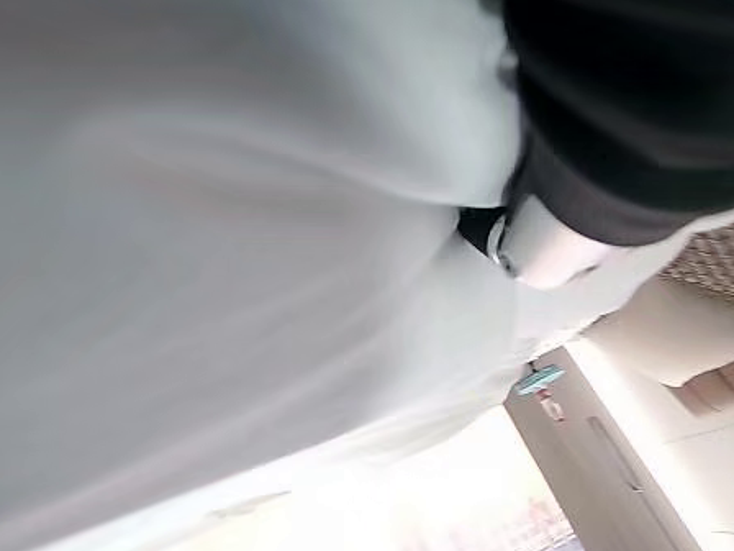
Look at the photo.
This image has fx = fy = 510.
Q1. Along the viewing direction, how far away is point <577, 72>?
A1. Roughly 9.2 centimeters.

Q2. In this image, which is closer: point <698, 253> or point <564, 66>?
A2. I'd say point <564, 66>.

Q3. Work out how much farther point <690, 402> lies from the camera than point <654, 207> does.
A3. Point <690, 402> is farther by 110.8 centimeters.

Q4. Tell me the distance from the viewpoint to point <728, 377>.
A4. The camera is 109.4 centimeters from point <728, 377>.

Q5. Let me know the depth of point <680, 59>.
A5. Roughly 8.1 centimeters from the viewpoint.

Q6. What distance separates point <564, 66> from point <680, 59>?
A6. 1.8 centimeters

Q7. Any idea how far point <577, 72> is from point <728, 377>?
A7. About 125.5 centimeters.

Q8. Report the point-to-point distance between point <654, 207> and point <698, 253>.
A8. They're about 87.2 centimeters apart.

